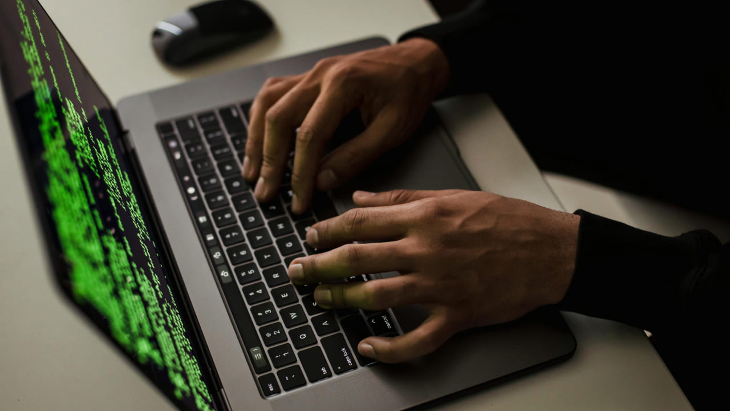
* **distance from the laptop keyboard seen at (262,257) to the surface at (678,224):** 40.0 cm
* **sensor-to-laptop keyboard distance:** 67.8 cm
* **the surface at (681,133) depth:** 81.8 cm
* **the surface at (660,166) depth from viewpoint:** 83.5 cm
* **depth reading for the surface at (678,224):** 79.3 cm
